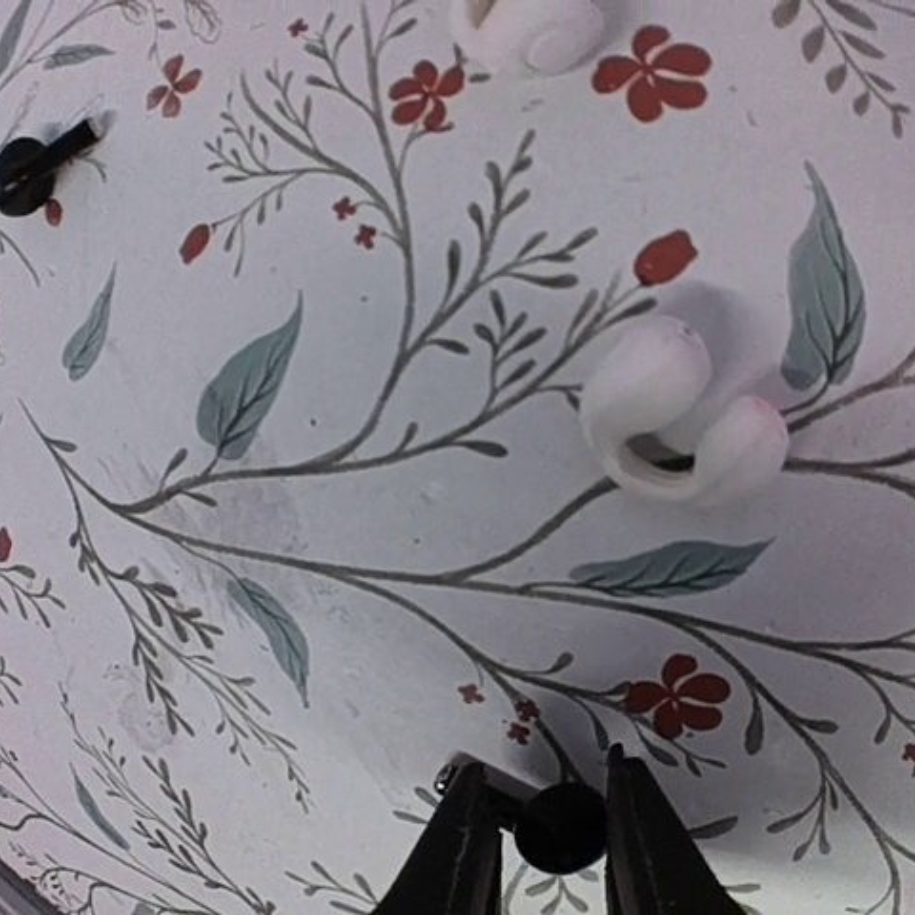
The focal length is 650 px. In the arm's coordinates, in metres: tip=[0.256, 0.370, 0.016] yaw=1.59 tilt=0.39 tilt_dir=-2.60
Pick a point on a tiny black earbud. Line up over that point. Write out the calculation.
Tiny black earbud: at (20, 182)
Where the gripper would land: (559, 760)
Error right in the image ≈ -0.110 m
Error up in the image ≈ 0.112 m
Image right, in the arm's axes = (cos(yaw), sin(yaw)) = (cos(1.59), sin(1.59)) = (-0.019, 1.000)
Image up, in the arm's axes = (-sin(yaw), cos(yaw)) = (-1.000, -0.019)
Move = error right × image right + error up × image up = -0.110 × (-0.019, 1.000) + 0.112 × (-1.000, -0.019) = (-0.110, -0.112) m
Goal = tip + move = (0.256, 0.370) + (-0.110, -0.112) = (0.146, 0.258) m
Distance to move = √((-0.110)² + (-0.112)²) = 0.157 m
Lined up to begin with (within 0.02 m)? 0.157 ≥ 0.02, so no
